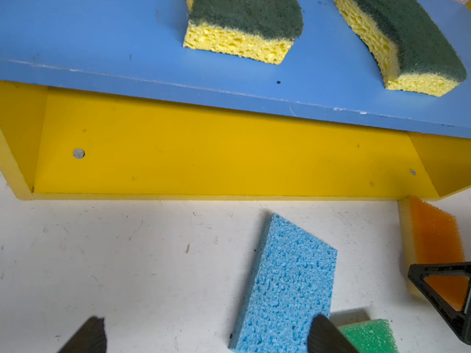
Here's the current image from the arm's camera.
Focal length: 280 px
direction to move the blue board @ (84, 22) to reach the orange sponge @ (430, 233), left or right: right
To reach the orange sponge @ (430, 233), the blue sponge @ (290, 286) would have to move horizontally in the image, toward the right.
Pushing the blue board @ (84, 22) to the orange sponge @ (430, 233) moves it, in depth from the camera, farther
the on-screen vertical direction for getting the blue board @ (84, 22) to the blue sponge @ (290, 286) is down
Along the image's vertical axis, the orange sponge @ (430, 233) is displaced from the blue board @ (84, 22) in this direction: down.
